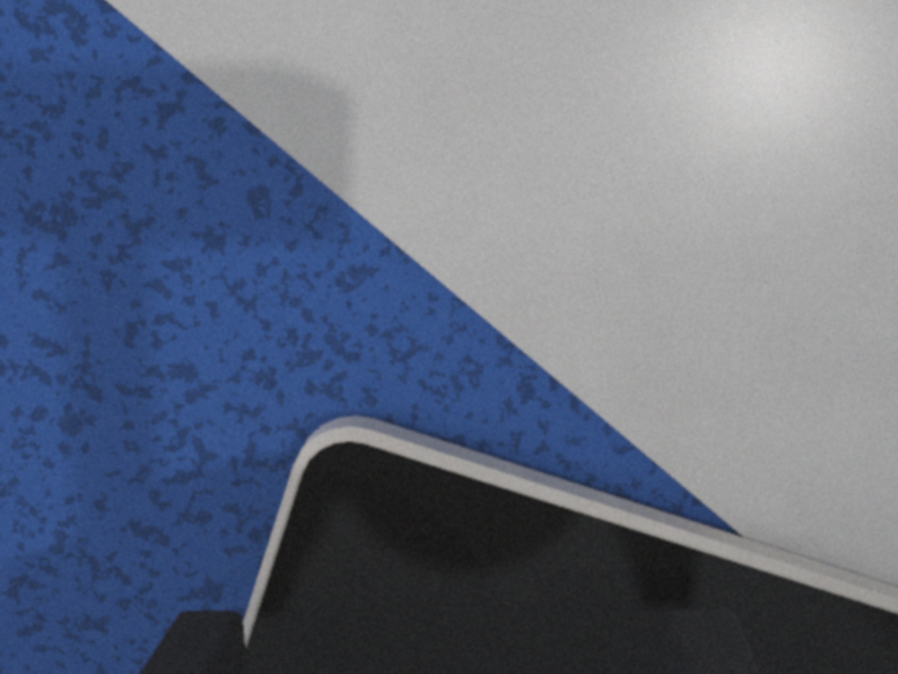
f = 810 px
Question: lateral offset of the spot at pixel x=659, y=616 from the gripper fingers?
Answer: Right 0.036 meters.

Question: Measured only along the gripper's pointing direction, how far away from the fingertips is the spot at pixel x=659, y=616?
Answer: 0.011 meters.

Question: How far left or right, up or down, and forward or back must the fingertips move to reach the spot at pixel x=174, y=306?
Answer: Left 0.051 meters / up 0.053 meters / forward 0.021 meters.

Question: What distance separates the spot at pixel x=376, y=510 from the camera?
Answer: 0.140 meters.

